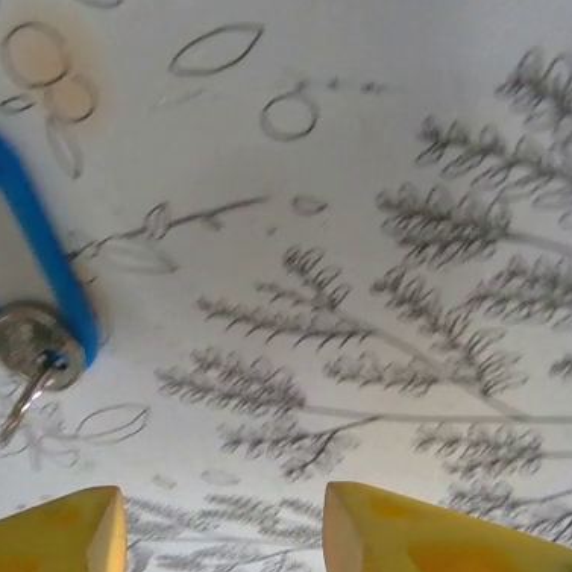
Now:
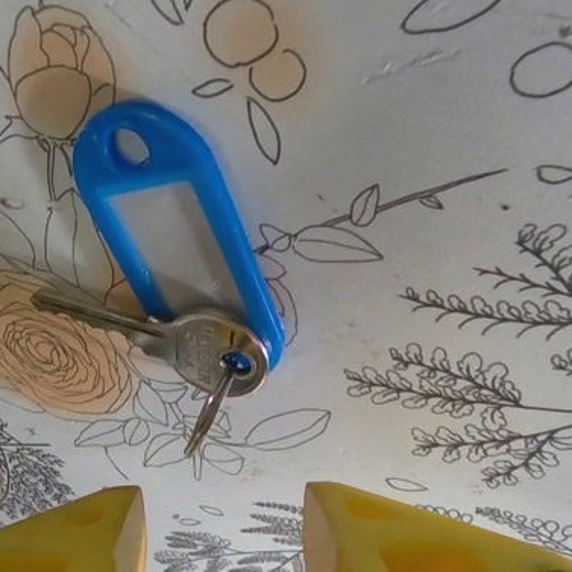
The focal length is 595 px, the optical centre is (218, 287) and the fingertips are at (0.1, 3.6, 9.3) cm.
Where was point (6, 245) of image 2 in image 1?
out of view
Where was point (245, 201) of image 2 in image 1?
[51, 209]
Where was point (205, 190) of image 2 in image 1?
[15, 197]
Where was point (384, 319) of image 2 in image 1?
[184, 324]
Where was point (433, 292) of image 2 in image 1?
[222, 302]
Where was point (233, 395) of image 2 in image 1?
[57, 389]
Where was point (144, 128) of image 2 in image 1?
out of view
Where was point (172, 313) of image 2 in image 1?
out of view
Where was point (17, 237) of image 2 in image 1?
out of view
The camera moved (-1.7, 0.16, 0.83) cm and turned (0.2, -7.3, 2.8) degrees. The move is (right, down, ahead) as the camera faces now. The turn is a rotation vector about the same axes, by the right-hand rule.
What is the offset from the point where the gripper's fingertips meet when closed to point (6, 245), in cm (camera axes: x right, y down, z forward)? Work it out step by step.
Match in image 1: out of view, so can't triangulate
Depth by eye ≈ 10.1 cm
Right of the camera = (x - centre x) * depth / focal length = (6 - 218) * 10.1 / 595 = -3.6 cm
Down from the camera = (y - centre y) * depth / focal length = (245 - 287) * 10.1 / 595 = -0.7 cm
Offset = (right, down, depth) - fingertips = (-3.6, -0.7, 10.1) - (0.1, 3.6, 9.3) = (-3.7, -4.3, 0.8) cm
Between the fingers? no
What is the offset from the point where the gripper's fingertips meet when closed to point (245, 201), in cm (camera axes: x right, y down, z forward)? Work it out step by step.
Match in image 1: (51, 209)
Lens distortion: small
With the camera's turn undone = (51, 209) rotated by (-0.2, 7.3, -2.8) degrees = (127, 219)
Shift in x = 127 - 245 = -118 px
Pixels from centre = 127 - 218 = -91 px
Depth = (focal length * move right - pixels from centre * move ahead) / shift = (595 * (-1.7) - (-91) * 0.83) / (-118) = (-1011.5 - (-75.53)) / (-118) = -935.97 / (-118) = 7.9 cm
Right of the camera = (x - centre x) * depth / focal length = (245 - 218) * 7.9 / 595 = 0.4 cm
Down from the camera = (y - centre y) * depth / focal length = (201 - 287) * 7.9 / 595 = -1.1 cm
Offset = (right, down, depth) - fingertips = (0.4, -1.1, 7.9) - (0.1, 3.6, 9.3) = (0.3, -4.7, -1.4) cm
Between the fingers? no
